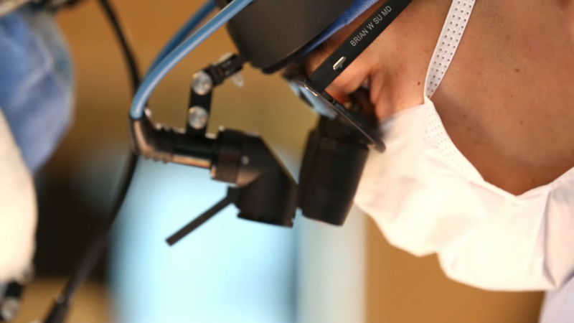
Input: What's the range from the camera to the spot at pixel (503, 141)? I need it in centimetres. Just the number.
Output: 30
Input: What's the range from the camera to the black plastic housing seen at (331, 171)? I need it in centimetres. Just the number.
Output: 31
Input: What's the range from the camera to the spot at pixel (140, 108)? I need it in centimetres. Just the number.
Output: 31
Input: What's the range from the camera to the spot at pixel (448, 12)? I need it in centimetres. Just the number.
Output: 29
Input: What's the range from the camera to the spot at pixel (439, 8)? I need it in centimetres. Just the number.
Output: 29
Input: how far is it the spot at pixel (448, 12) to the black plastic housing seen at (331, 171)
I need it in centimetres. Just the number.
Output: 8
